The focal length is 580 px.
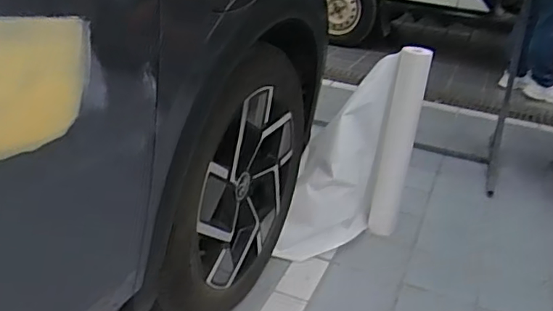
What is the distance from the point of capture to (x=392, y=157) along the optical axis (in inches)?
67.16

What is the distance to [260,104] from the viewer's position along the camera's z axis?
50.19 inches

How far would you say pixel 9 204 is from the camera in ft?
2.009

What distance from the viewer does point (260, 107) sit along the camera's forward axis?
4.198 ft

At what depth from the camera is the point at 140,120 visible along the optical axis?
31.40 inches

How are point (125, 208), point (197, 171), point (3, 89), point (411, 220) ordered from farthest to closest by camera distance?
point (411, 220), point (197, 171), point (125, 208), point (3, 89)

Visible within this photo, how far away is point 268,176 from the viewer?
1457mm

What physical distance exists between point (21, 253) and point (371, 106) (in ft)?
3.783

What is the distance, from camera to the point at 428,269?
1721mm

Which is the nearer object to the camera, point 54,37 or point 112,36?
point 54,37

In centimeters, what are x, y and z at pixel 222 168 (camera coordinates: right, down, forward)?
(-11.1, 2.6, 118.5)

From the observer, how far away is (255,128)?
1.286 m

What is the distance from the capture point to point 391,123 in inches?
65.50

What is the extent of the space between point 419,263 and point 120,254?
3.664 ft

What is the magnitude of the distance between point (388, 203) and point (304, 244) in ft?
1.053

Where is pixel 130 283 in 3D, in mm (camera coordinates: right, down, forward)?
(-238, 209, 940)

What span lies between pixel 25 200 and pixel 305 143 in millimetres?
1106

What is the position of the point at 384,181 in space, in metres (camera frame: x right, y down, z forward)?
(0.331, 0.079, 1.756)

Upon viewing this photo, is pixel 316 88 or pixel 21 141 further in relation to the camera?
pixel 316 88

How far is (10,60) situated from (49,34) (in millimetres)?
55

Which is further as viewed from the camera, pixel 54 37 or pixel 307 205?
pixel 307 205

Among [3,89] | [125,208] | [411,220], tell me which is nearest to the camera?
[3,89]

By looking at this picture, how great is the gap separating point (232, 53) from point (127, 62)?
0.997 feet
